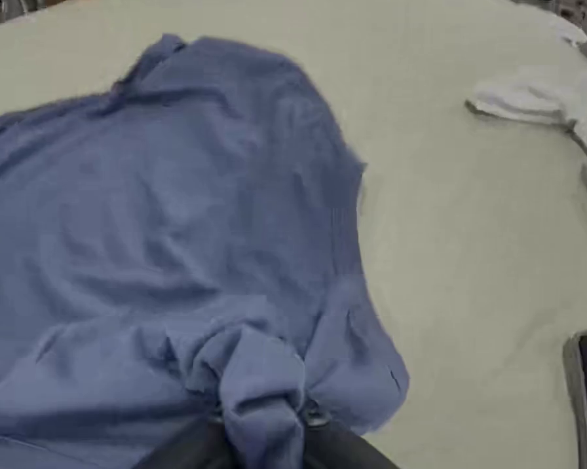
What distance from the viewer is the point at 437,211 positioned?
28.6 centimetres

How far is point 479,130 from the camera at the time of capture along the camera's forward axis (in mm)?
350

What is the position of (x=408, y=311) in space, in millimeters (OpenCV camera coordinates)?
(76, 51, 235)

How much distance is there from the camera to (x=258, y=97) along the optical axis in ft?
1.194

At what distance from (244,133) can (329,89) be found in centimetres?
12.1

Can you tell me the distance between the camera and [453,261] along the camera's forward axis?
0.845 ft

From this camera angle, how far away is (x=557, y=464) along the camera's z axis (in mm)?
165

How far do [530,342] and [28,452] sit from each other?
311 mm

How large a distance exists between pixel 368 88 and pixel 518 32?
43.8 cm

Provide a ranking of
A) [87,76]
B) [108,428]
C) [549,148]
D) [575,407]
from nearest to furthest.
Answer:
[108,428] → [575,407] → [549,148] → [87,76]

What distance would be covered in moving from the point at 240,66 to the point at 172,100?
86 mm

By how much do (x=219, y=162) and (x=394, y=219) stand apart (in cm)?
15.6

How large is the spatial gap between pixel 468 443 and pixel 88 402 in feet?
0.680

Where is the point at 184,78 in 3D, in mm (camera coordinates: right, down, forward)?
(-116, -170, 369)

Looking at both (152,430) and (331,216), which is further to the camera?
(331,216)

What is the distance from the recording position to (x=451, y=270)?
0.253 metres

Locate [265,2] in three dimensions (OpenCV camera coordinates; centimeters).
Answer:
(-4.4, -42.1, 59.0)

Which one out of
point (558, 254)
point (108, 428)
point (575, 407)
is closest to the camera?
point (108, 428)

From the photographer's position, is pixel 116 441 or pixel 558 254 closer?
pixel 116 441

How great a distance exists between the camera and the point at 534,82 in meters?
0.368

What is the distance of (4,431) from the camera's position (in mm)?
137

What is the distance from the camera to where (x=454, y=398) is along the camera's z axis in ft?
0.654

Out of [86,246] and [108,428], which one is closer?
[108,428]
